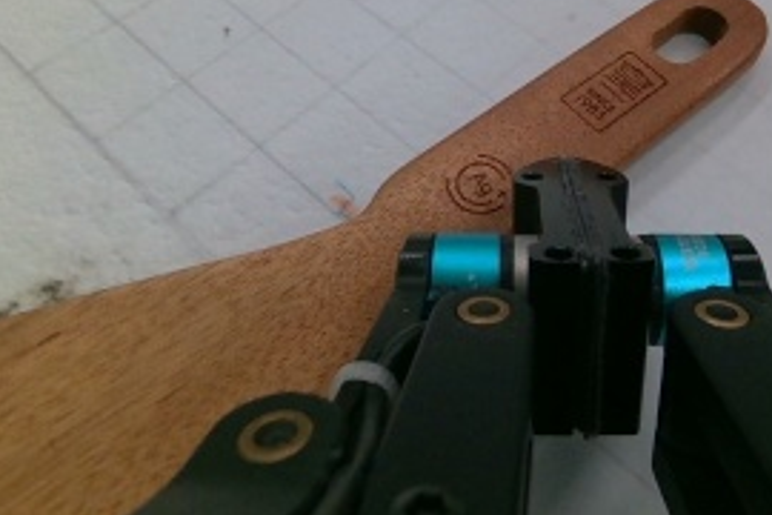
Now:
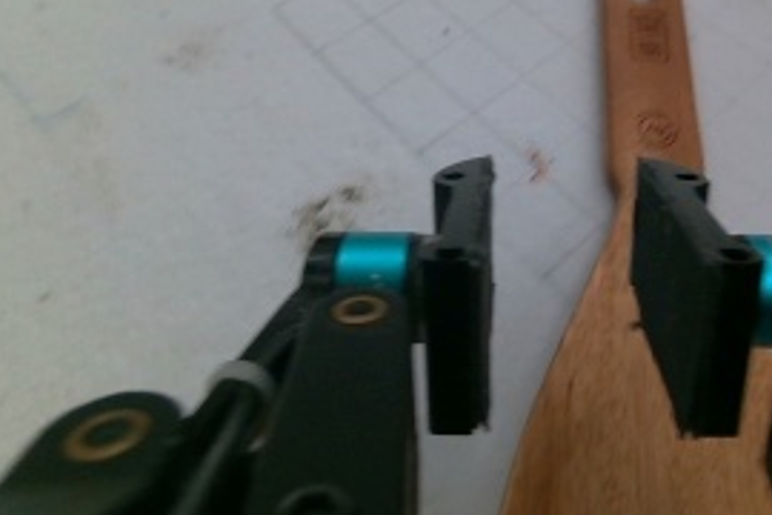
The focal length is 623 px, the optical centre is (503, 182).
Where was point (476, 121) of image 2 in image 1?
[262, 159]
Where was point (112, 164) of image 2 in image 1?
out of view
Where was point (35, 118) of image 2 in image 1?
out of view
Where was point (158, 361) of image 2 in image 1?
out of view
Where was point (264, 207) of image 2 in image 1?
out of view
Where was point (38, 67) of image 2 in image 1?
out of view
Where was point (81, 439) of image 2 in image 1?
on the gripper
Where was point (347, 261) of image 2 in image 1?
on the gripper
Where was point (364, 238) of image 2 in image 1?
on the gripper
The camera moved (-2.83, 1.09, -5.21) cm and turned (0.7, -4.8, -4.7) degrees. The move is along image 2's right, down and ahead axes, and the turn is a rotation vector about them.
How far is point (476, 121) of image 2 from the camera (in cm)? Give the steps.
Same point in image 1: (262, 159)
Lens distortion: small
With the camera's turn undone = (262, 159) rotated by (-0.7, 4.8, 4.7) degrees = (323, 150)
Disparity in x = 323 - 476 = -153 px
Pixels from centre = 323 - 503 = -180 px
Depth = (focal length * move right - pixels from centre * move ahead) / disparity = (623 * (-2.83) - (-180) * (-5.21)) / (-153) = (-1763.09 - 937.8) / (-153) = -2700.89 / (-153) = 17.7 cm
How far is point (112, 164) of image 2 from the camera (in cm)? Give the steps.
Same point in image 1: out of view, so can't triangulate
Depth ~ 16.4 cm
